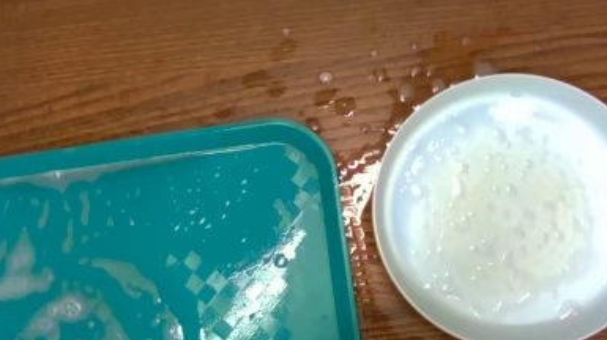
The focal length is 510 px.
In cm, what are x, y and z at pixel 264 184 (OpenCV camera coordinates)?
(-3.0, 1.2, 38.8)

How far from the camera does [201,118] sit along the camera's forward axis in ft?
1.33

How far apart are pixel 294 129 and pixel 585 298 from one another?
0.756 ft

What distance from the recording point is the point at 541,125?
370 mm

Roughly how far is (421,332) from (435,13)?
9.52 inches

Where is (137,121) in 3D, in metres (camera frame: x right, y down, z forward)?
(-0.134, -0.039, 0.410)

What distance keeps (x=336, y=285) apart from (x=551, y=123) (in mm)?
189

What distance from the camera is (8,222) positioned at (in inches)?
15.59

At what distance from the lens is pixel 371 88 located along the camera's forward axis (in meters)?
0.40

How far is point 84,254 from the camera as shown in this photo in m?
0.39

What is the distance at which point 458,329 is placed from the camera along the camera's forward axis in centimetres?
33.9

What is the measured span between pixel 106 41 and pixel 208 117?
11.4 cm

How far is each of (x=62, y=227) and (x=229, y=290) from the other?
0.474 feet

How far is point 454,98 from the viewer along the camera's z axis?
0.37m

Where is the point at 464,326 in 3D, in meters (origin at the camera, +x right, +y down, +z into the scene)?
(0.107, 0.105, 0.341)

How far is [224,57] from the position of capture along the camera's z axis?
16.35 inches

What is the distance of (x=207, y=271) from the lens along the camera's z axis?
0.38 m
